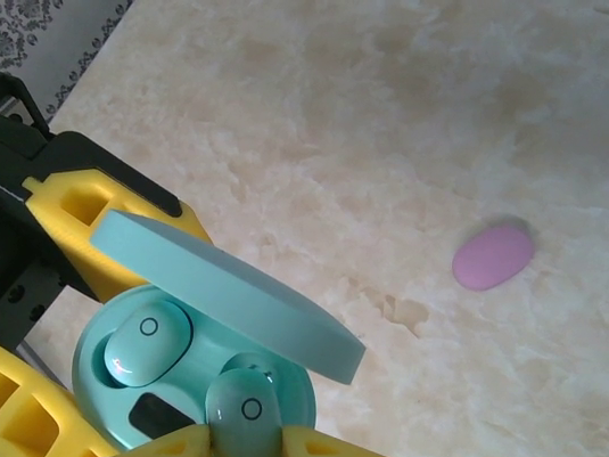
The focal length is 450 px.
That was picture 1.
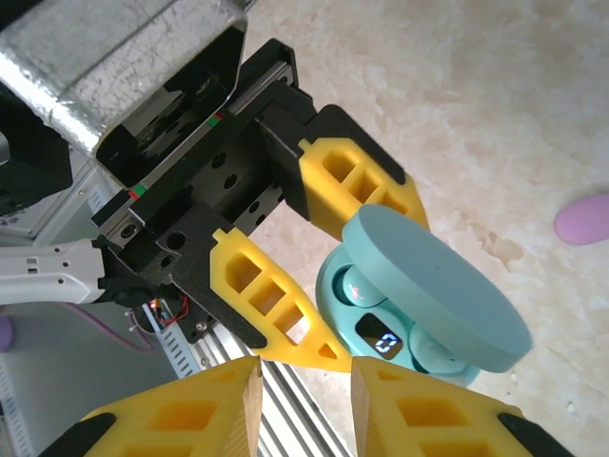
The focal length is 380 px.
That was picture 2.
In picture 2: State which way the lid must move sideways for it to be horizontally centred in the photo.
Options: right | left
left
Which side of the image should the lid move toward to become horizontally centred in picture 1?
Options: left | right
right
